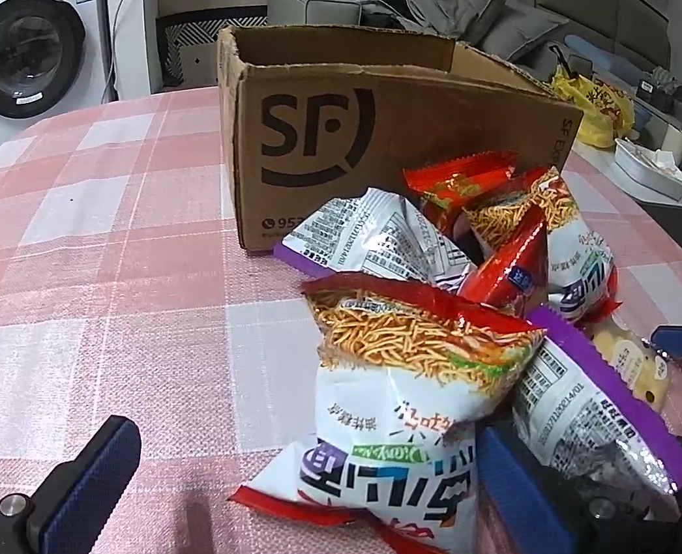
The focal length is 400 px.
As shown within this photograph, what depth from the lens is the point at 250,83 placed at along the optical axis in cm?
18.4

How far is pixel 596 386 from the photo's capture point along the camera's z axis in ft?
0.406

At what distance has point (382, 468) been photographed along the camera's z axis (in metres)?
0.117

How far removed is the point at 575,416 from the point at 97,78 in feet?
6.967

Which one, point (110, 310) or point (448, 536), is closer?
point (448, 536)

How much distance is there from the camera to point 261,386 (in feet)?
0.666

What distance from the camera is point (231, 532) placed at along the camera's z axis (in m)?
0.144

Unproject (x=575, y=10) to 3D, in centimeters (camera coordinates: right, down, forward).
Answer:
(212.7, -237.7, 251.5)

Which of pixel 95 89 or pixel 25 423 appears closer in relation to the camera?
pixel 25 423

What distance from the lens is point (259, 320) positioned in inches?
9.29

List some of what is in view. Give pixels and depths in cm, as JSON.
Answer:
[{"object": "noodle snack bag", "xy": [403, 411], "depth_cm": 12.5}, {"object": "open cardboard box", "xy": [384, 111], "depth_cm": 21.3}]

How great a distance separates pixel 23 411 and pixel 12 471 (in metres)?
0.038

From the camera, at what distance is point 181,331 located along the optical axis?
223mm

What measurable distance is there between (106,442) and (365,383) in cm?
8.6

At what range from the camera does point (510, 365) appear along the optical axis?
0.438 feet

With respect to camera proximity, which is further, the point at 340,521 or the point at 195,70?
the point at 195,70

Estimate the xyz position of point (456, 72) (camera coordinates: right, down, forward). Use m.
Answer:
(0.128, -0.220, 0.381)

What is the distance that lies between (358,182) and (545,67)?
2.603m
